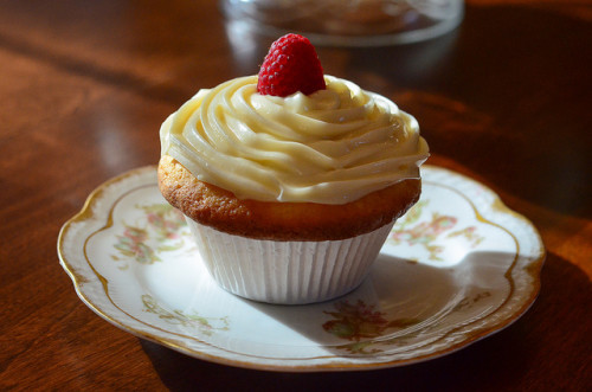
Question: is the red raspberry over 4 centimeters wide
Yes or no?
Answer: no

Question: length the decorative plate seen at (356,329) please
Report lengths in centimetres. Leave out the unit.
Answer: 14.1

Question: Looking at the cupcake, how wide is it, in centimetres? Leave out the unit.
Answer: 7.8

